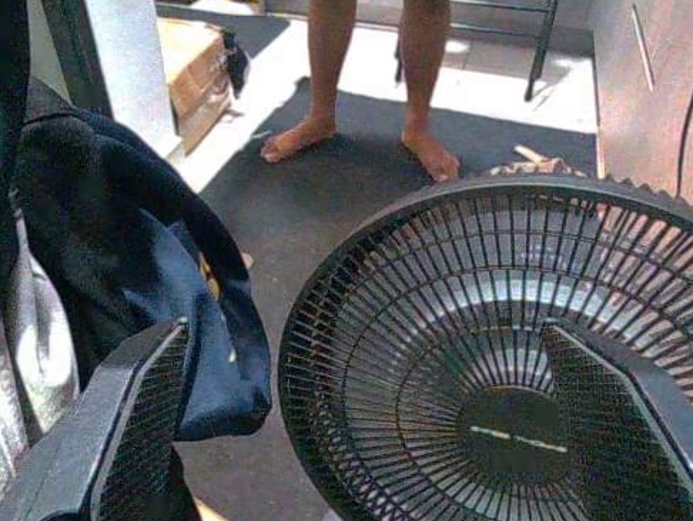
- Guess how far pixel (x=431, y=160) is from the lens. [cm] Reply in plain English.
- From the viewpoint of this photo, pixel (x=431, y=160) is 128.6 cm away.
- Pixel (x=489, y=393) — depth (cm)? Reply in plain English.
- The depth of pixel (x=489, y=393) is 36.9 cm.
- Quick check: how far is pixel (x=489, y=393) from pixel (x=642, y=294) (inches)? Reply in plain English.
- A straight line from pixel (x=489, y=393) to pixel (x=642, y=294) would be 4.2 in long.
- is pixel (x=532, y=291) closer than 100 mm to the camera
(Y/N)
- N.
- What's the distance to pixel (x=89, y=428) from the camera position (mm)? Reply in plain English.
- Pixel (x=89, y=428) appears at a camera distance of 75 mm.
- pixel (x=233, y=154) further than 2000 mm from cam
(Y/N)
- N.
